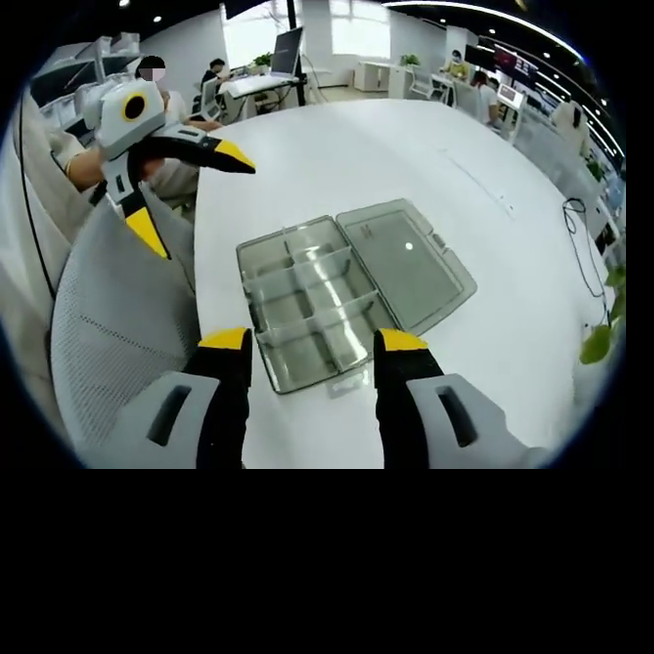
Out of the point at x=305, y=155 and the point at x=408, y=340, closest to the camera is the point at x=408, y=340.
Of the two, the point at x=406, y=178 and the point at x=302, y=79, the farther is the point at x=302, y=79.
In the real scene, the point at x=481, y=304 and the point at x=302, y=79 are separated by 39.1 inches, point to point.
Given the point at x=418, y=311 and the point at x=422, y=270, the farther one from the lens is the point at x=422, y=270.
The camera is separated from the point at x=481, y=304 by 7.6 inches.
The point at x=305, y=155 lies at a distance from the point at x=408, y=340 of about 16.2 inches.
